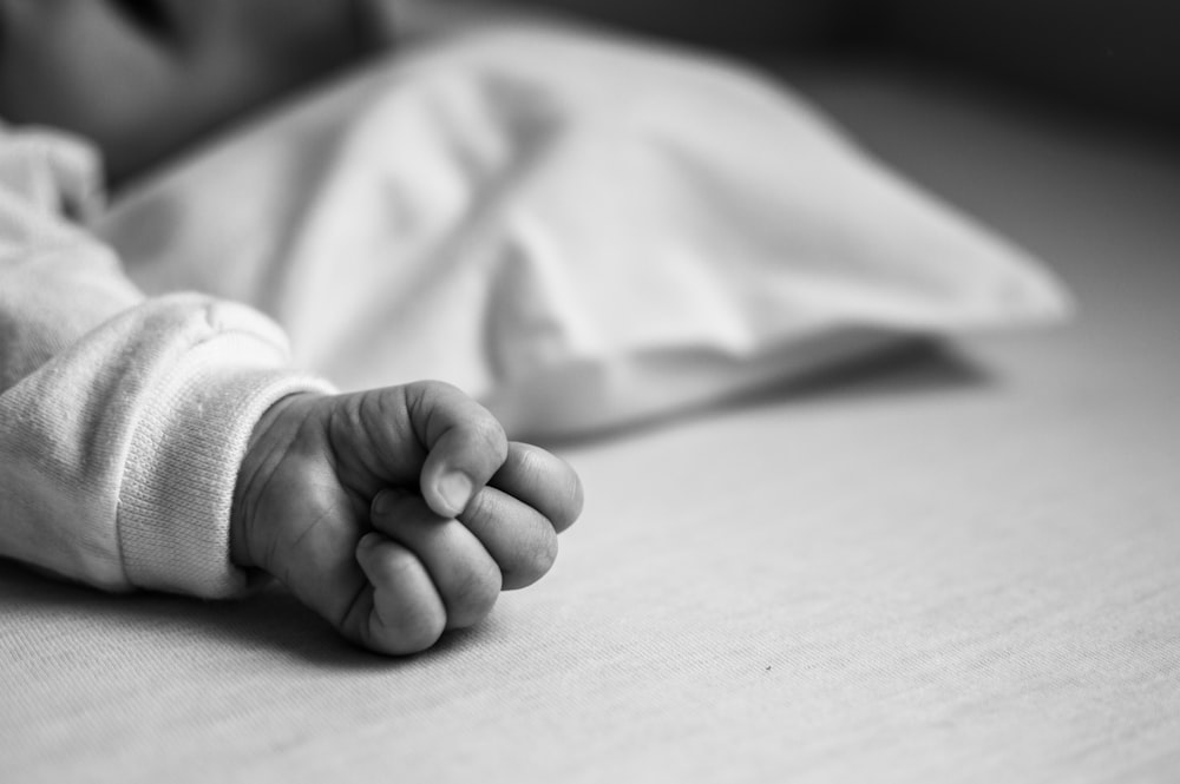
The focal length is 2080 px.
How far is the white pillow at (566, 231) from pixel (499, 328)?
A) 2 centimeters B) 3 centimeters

B

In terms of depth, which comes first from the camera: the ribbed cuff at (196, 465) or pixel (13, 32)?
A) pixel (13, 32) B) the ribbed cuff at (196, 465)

B

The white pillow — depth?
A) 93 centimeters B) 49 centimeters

B

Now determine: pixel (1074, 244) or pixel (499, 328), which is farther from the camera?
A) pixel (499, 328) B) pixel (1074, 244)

B

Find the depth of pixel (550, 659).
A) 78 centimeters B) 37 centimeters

B

